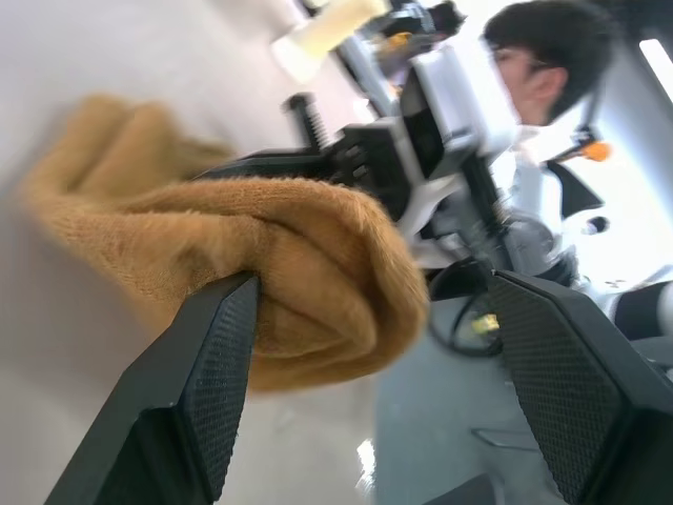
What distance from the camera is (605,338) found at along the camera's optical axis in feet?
0.22

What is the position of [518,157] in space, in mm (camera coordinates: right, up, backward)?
(114, 63, -260)

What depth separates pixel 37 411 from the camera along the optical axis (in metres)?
0.10

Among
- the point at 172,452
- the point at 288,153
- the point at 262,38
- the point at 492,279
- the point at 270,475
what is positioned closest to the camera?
the point at 172,452

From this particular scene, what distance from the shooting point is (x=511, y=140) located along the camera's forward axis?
149 mm

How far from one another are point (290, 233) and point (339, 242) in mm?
12

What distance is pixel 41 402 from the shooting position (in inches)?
4.10

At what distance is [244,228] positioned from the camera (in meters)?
0.10

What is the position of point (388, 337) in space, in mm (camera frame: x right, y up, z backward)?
(13, -21, -111)

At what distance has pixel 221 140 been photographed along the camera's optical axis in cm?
25.0

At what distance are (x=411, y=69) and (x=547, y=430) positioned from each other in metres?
0.13

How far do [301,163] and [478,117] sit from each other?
0.09 m

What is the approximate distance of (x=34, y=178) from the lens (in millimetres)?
126

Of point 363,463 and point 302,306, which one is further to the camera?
point 363,463

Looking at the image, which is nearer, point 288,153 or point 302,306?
point 302,306

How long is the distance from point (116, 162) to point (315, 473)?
0.15 m

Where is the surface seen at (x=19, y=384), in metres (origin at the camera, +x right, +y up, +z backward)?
(-0.080, -0.032, -0.102)

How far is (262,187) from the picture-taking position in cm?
10.0

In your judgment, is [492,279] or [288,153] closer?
[492,279]

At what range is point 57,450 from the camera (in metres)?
0.10

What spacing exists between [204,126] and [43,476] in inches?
7.64

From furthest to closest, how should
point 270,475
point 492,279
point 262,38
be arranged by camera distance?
point 262,38 → point 270,475 → point 492,279
